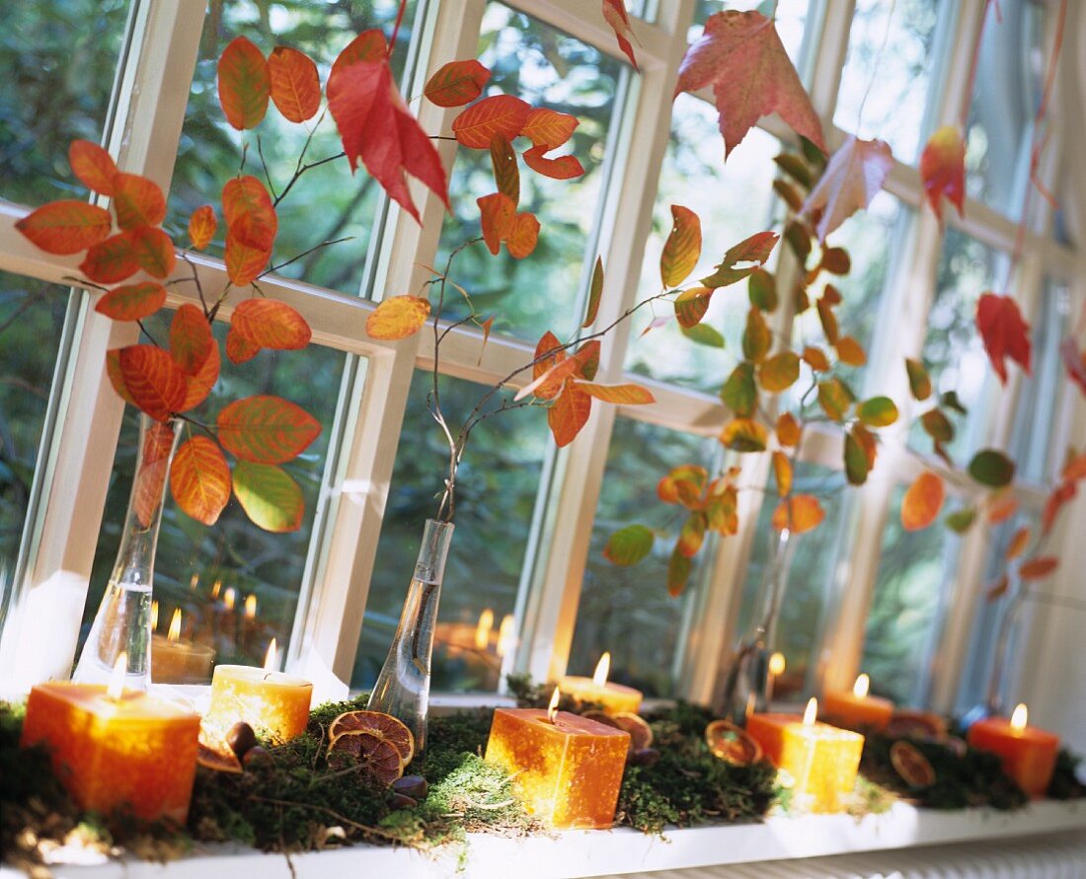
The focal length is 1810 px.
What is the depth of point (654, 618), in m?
1.59
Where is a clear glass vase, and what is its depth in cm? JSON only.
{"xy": [132, 568], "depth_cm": 113.2}
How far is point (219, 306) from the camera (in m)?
1.20
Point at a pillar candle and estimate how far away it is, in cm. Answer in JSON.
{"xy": [561, 764], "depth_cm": 120.2}
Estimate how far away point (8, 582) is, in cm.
118.2
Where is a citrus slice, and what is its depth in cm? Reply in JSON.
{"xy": [377, 728], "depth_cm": 120.7}
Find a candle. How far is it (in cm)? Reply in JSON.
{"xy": [116, 745], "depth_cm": 102.2}
